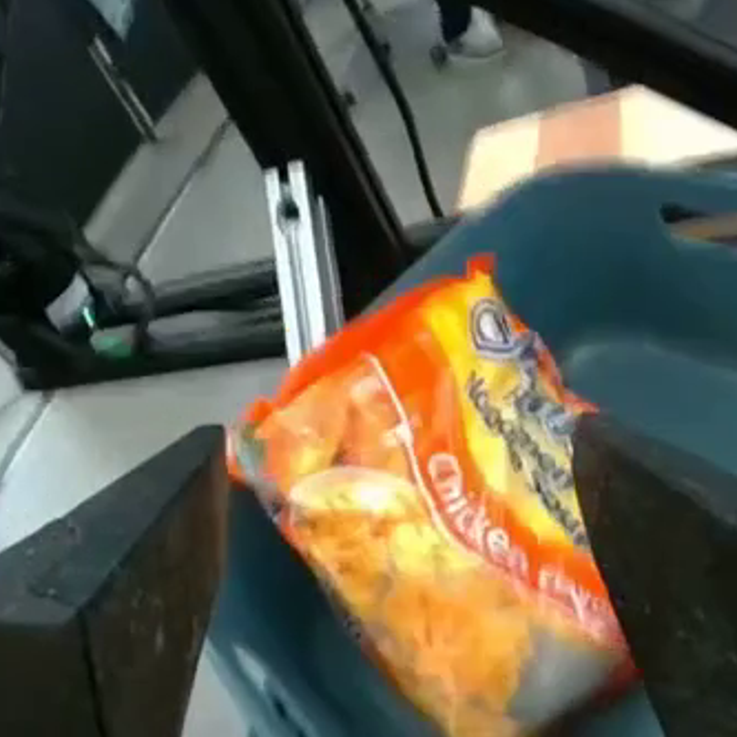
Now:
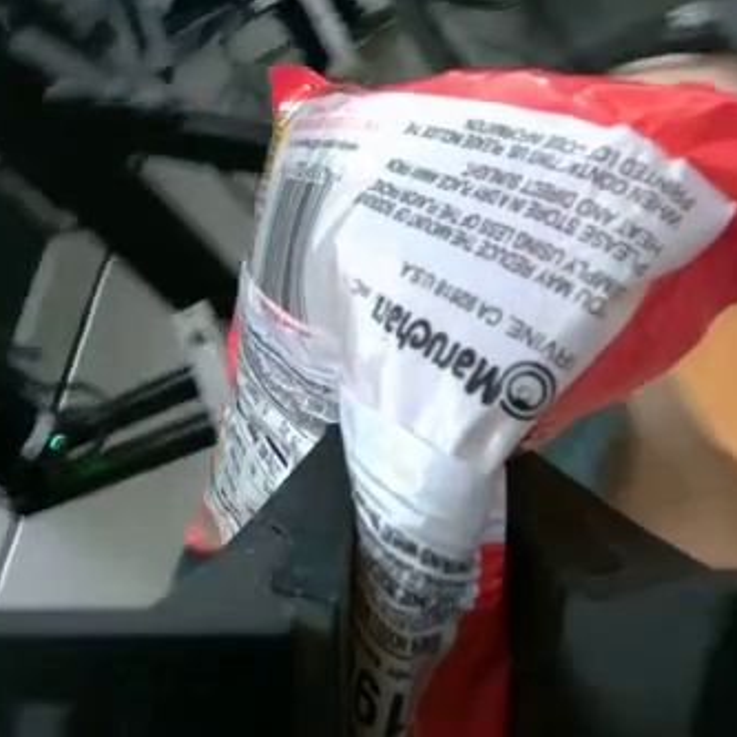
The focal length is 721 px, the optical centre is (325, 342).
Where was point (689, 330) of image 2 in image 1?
moved
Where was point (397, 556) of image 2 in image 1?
moved
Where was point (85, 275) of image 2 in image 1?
[168, 189]
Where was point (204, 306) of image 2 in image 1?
[299, 171]
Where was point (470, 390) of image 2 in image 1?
moved
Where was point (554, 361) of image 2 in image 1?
moved
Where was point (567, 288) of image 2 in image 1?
out of view
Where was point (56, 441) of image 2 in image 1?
[89, 311]
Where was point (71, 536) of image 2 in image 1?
[95, 441]
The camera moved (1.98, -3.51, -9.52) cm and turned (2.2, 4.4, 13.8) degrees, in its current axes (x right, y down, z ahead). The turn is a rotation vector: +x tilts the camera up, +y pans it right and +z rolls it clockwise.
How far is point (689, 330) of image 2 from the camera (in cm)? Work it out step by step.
In image 1: it moved, so can't triangulate
Estimated depth: about 8.3 cm
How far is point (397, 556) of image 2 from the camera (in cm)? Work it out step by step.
In image 1: it moved, so can't triangulate
Estimated depth: about 7.3 cm
